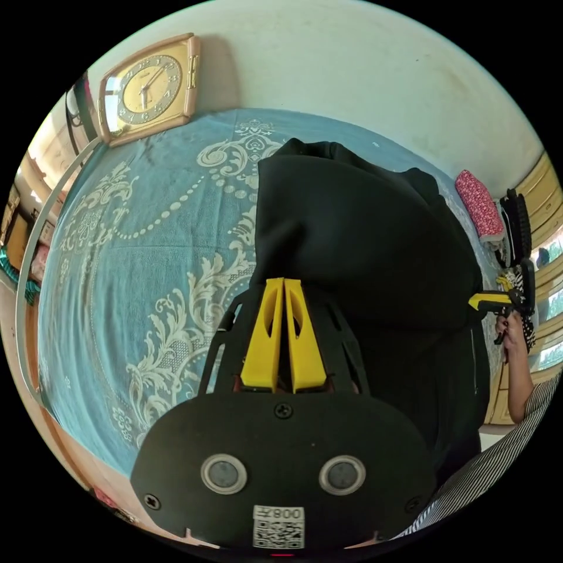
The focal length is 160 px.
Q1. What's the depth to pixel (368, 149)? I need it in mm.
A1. Roughly 408 mm

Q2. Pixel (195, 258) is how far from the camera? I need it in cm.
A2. Roughly 23.6 cm

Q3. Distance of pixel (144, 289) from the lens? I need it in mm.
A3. Roughly 209 mm

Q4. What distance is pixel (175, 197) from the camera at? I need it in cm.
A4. Roughly 26.0 cm

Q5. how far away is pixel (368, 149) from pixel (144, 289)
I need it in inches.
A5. Roughly 29.1 in

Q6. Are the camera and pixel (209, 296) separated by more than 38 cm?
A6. No

